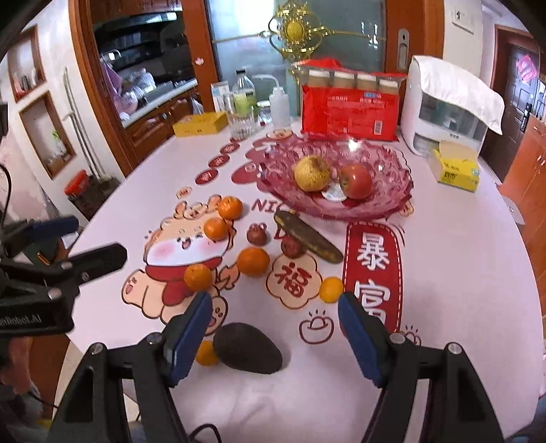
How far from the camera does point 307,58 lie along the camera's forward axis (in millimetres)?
568

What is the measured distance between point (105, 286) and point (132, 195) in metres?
0.268

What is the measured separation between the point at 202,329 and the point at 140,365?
40 mm

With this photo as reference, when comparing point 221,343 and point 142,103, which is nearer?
point 221,343

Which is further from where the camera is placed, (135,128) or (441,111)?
(135,128)

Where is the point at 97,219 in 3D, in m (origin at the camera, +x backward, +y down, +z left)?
(-0.448, -0.014, 0.474)

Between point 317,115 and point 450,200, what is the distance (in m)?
0.402

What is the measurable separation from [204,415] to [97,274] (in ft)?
0.723

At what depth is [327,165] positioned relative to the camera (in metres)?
0.383

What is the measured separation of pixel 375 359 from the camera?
0.198 ft

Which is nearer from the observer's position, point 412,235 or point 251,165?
point 412,235

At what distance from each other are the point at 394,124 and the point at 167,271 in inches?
26.33

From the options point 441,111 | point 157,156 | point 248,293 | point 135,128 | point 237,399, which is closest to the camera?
point 237,399

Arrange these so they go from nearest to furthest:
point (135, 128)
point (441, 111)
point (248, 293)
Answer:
point (248, 293), point (441, 111), point (135, 128)

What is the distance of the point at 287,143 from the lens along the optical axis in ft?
1.425

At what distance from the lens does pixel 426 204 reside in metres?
0.376

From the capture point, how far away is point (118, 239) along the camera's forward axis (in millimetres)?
386

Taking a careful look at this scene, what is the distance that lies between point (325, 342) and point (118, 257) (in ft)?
0.789

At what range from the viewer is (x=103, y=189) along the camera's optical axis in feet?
3.996

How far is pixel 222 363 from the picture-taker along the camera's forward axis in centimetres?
22.4

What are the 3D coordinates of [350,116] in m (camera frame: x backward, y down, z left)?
(-0.516, -0.288, -0.208)

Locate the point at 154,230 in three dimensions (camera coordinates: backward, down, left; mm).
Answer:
(-392, 14, 239)

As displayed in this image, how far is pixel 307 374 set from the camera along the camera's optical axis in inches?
8.20
